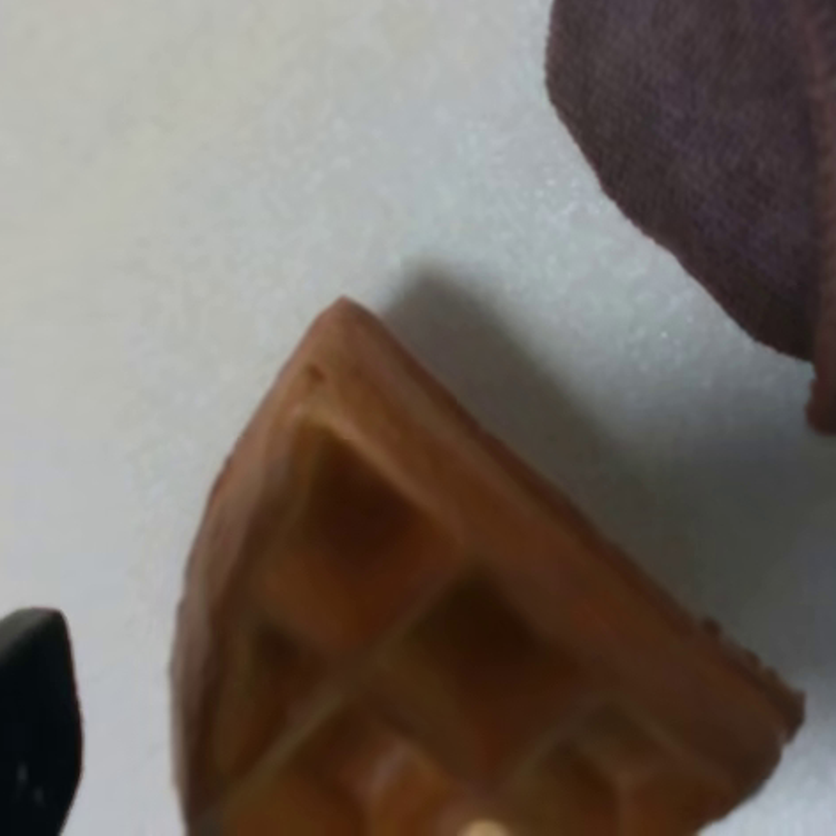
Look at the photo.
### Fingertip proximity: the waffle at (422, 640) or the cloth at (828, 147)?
the waffle

